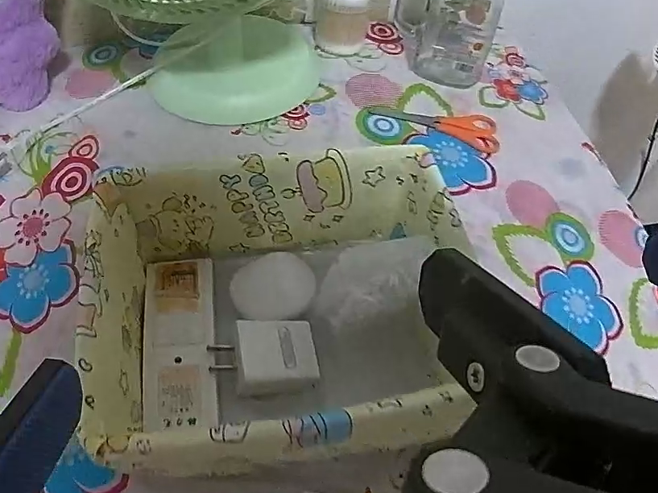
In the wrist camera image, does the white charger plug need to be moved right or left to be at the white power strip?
Left.

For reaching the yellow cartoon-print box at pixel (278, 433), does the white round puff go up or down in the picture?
Down.

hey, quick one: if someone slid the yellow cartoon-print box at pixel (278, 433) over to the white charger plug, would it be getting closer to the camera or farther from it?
Farther.

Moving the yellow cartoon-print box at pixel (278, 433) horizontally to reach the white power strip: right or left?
Left.

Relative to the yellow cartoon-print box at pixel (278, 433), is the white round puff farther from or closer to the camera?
Farther.

